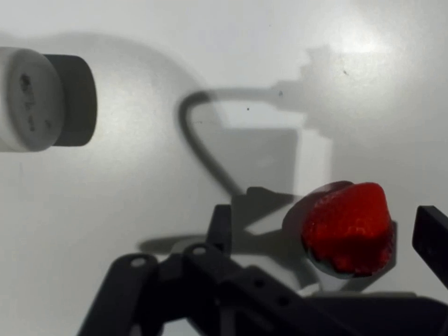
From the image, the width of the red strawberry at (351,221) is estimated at 44 millimetres.
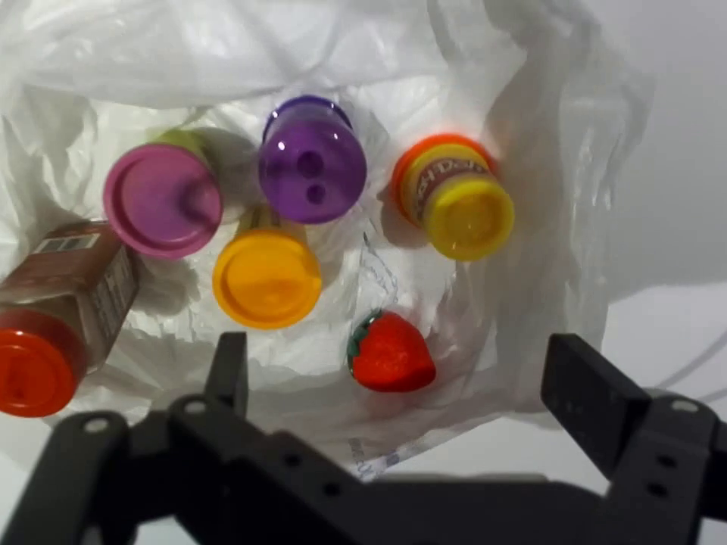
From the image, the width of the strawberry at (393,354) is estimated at 44 millimetres.
